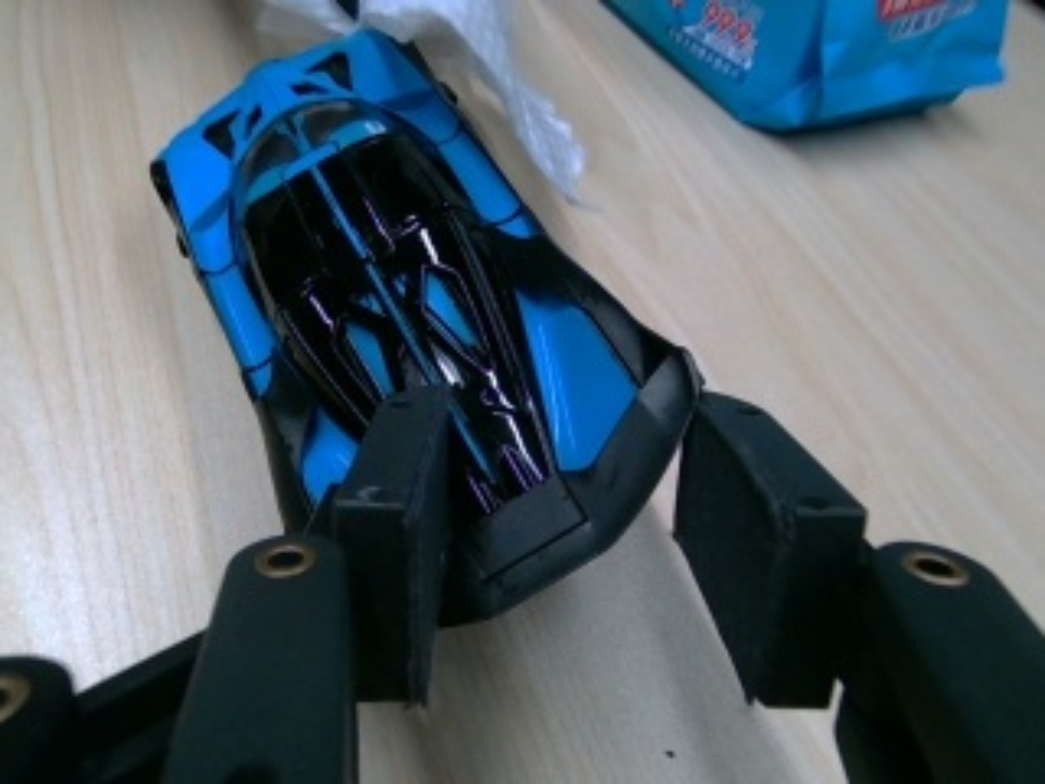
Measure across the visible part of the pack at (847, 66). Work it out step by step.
Actual span ≈ 13.0 cm
Edges: (677, 66), (1004, 66)
Span in pixels = 1004 - 677 = 327 px
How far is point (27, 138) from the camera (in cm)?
18.5
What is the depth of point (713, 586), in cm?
8.7
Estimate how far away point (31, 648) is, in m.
0.114
